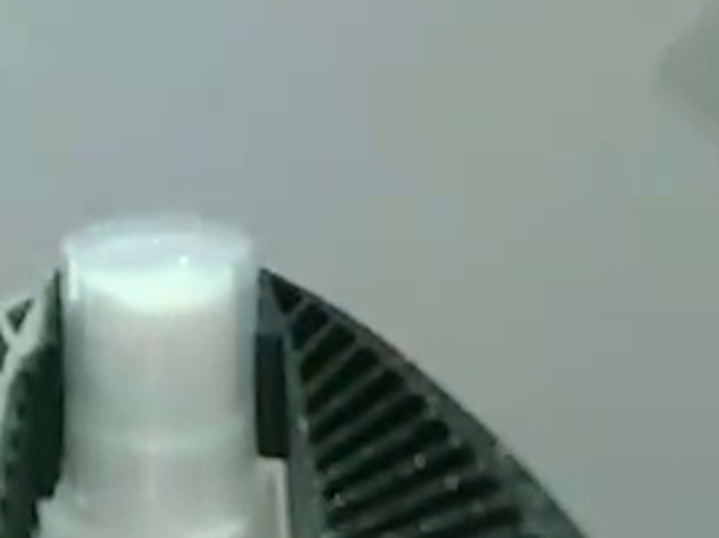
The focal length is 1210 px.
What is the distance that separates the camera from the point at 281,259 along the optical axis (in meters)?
0.575

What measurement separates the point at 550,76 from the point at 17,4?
24.0 centimetres

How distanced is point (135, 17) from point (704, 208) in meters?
0.270

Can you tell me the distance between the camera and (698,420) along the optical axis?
60.5cm

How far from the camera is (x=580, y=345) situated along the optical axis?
0.591 m

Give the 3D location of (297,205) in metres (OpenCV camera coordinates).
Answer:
(-0.029, -0.029, 0.564)

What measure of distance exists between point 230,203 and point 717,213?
8.68 inches

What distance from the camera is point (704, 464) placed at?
0.613 m

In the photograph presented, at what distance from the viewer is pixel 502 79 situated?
1.781ft

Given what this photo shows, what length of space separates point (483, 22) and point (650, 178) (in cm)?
10.4

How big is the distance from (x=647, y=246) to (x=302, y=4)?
0.632 feet

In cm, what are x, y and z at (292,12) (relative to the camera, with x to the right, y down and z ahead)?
(-2.9, -11.4, 53.1)

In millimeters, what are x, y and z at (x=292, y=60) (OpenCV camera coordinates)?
(-30, -94, 539)

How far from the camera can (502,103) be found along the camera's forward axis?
21.53 inches

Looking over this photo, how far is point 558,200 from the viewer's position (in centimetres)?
56.4

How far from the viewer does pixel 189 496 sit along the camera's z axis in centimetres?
12.7

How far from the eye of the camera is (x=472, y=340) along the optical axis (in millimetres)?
590

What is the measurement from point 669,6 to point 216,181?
214 mm
